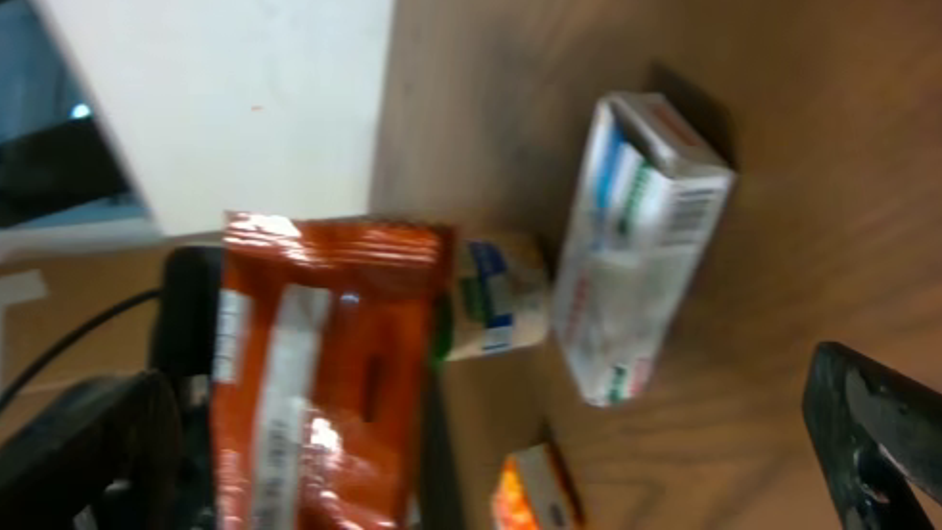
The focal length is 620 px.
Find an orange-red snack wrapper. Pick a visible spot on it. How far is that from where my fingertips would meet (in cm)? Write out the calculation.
Where the fingertips would meet: pixel (474, 410), depth ≈ 9.5 cm
Orange-red snack wrapper: pixel (334, 283), depth ≈ 13.6 cm
Forward = object depth - fingertip depth = 13.6 - 9.5 = 4.1 cm
Right of the fingertips ≈ -3.1 cm
Down from the fingertips ≈ -1.3 cm
Total distance = sqrt(forward^2 + right^2 + down^2) = sqrt(4.1^2 + (-3.1)^2 + (-1.3)^2) = 5.3 cm
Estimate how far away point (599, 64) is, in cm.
27.2
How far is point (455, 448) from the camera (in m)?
0.624
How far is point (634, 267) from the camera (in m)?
0.218
